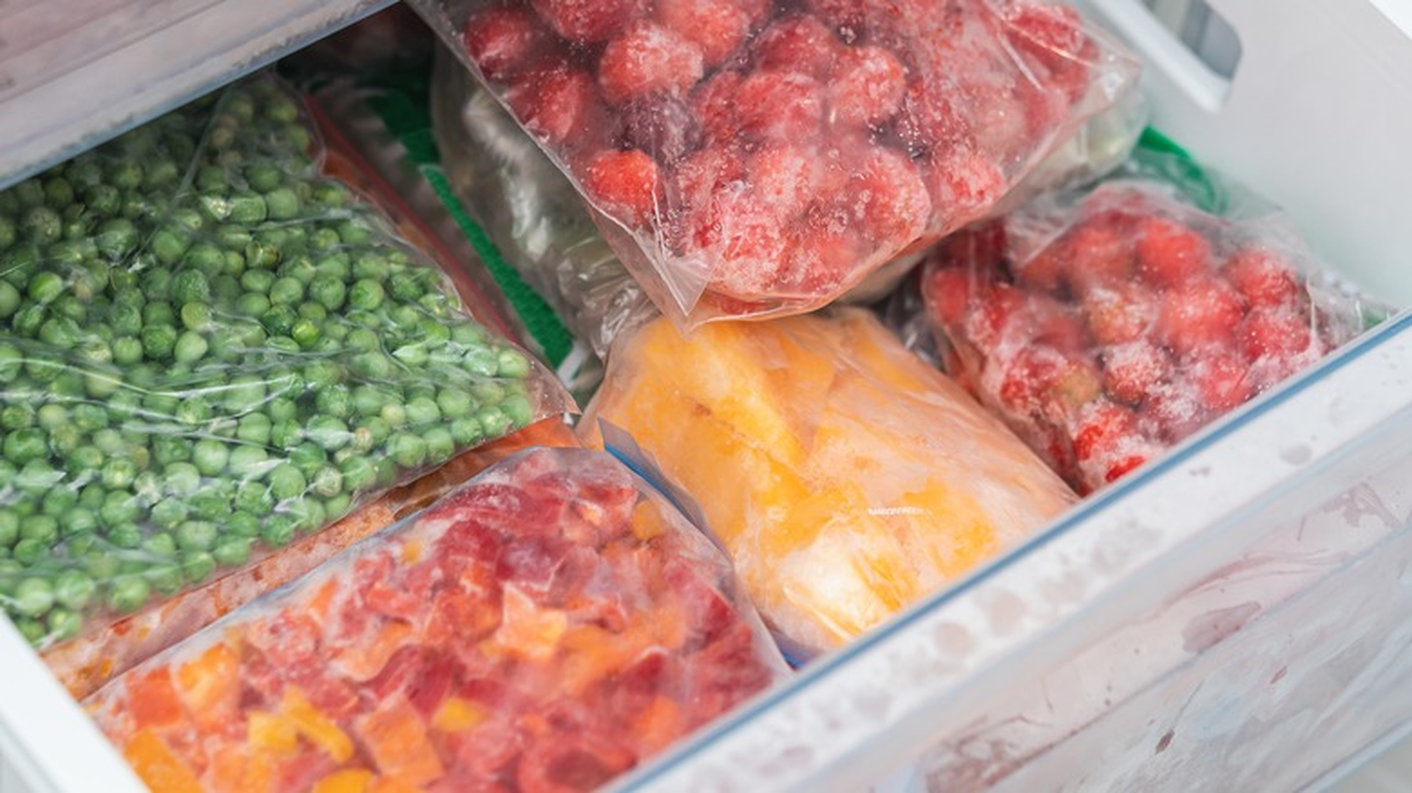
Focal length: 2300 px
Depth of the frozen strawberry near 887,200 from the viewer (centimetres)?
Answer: 59.8
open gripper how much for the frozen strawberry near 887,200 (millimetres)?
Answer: 27
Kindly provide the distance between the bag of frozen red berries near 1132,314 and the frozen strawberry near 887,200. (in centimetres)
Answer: 8.2
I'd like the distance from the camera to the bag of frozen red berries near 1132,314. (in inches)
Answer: 24.8
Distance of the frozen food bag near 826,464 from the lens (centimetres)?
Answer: 59.6
